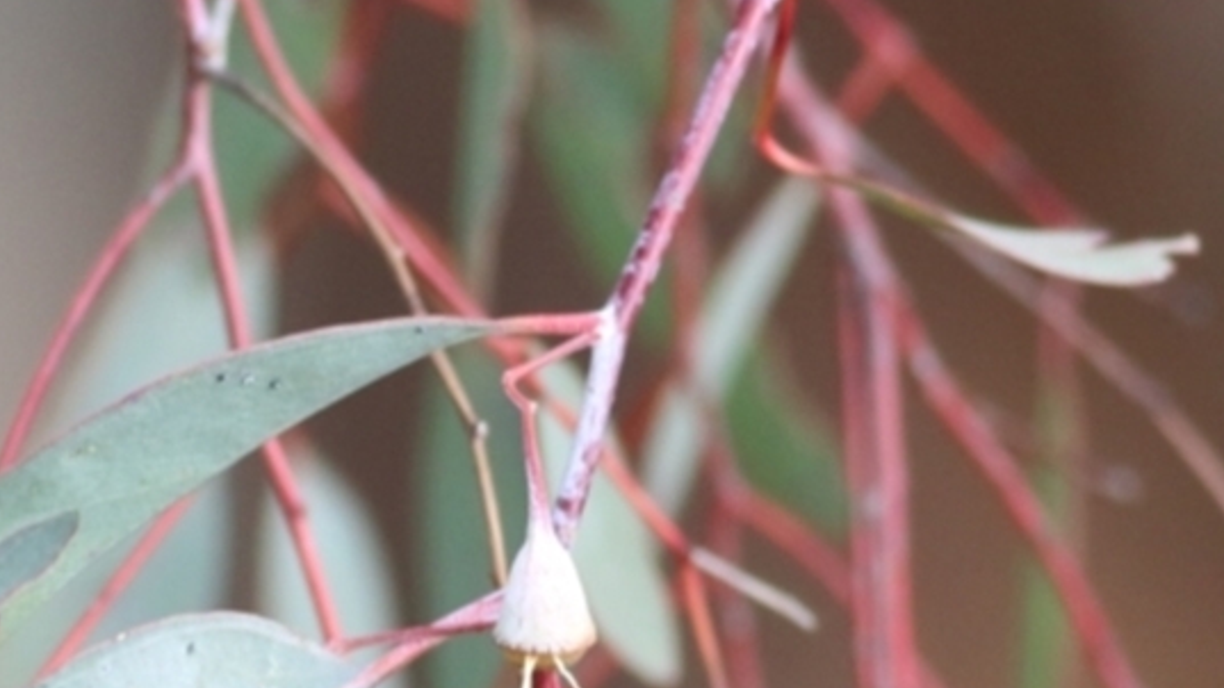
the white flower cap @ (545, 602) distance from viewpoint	11 inches.
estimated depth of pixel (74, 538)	12 inches.
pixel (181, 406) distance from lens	12 inches.
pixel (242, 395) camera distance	12 inches.
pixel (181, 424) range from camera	12 inches.
